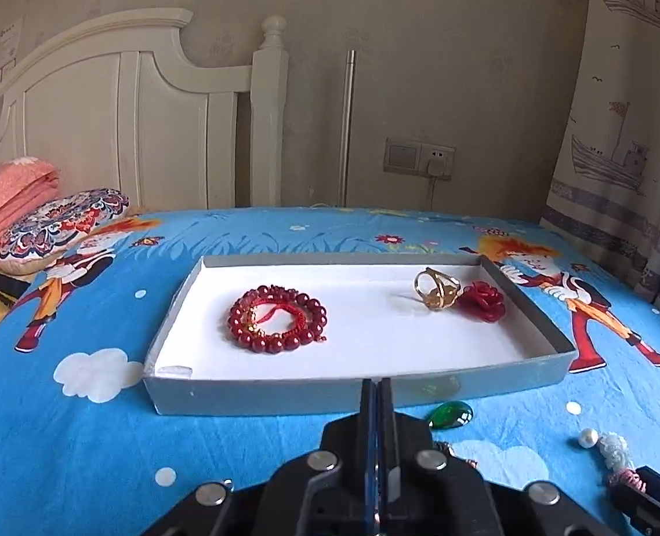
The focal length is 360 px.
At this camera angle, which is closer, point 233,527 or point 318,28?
point 233,527

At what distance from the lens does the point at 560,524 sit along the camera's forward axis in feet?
0.15

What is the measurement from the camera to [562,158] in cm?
59.9

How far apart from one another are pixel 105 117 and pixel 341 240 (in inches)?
36.29

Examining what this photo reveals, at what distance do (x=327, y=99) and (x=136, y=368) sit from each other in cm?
78.8

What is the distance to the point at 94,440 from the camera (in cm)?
16.8

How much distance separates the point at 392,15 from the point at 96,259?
82.0 centimetres

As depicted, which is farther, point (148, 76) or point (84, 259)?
point (148, 76)

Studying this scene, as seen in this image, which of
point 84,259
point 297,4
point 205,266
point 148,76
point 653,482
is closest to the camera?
point 653,482

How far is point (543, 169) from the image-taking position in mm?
807

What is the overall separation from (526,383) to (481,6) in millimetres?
911

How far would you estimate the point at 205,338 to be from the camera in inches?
10.32

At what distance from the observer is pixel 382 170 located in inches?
34.77

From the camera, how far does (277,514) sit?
6.0 cm

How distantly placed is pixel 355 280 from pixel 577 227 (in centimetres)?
49.0

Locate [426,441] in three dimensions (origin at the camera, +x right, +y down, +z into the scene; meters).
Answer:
(0.026, 0.048, 0.088)

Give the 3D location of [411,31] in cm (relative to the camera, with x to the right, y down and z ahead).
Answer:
(17.7, -59.4, 73.0)

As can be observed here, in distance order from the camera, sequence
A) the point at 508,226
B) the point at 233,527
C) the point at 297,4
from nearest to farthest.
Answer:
the point at 233,527
the point at 508,226
the point at 297,4

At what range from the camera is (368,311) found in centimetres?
30.5

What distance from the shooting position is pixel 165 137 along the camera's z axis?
0.87m

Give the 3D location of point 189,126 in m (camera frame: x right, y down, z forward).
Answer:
(-0.380, -0.380, 0.853)

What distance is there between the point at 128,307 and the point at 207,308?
9.0cm

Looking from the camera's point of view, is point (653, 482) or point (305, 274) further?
point (305, 274)
